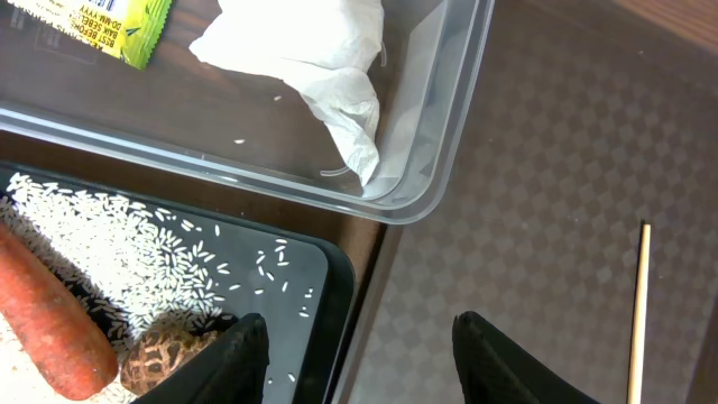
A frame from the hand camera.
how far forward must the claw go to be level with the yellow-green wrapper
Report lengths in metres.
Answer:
0.136 metres.
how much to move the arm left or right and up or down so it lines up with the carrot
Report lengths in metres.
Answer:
0.145 metres to the left, 0.068 metres down.
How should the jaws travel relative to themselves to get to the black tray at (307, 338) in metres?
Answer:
0.033 metres to the left, 0.105 metres down, 0.097 metres forward.
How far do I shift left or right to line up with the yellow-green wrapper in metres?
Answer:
0.125 metres to the left.
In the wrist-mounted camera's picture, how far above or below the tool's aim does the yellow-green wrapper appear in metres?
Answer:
0.072 metres up.
